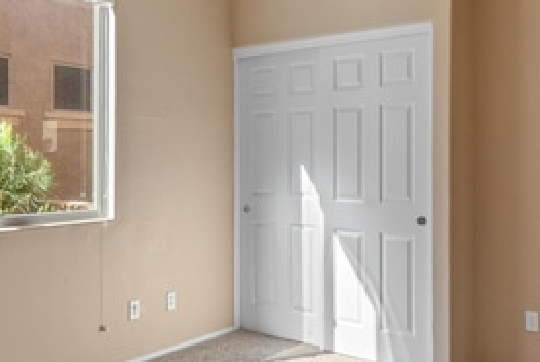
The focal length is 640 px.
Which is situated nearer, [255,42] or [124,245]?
[124,245]

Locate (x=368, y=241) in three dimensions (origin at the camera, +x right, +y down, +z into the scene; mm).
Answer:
(622, 391, 4150)

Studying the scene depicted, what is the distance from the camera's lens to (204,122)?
4.52 meters

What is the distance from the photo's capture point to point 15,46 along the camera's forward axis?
3.37 m

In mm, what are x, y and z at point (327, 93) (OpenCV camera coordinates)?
(373, -579, 4317)

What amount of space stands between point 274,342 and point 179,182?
4.29 ft

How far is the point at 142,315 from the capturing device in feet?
13.3

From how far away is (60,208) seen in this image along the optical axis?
361cm

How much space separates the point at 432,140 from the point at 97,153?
6.53ft

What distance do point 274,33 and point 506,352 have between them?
2.55 meters

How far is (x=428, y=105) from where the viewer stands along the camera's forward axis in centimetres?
386

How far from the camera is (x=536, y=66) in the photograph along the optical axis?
3.82 metres

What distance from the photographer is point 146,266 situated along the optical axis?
4070 mm

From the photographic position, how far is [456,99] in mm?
3828

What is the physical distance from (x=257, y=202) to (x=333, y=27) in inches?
52.8

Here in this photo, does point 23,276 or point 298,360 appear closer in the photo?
point 23,276

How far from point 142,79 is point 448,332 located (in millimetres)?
2390

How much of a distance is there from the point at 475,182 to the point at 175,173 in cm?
191

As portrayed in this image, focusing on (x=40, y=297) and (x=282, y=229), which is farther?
(x=282, y=229)

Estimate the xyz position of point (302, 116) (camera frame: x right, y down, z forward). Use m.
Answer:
(0.22, -0.44, 4.44)

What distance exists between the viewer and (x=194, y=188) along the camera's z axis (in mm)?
4438
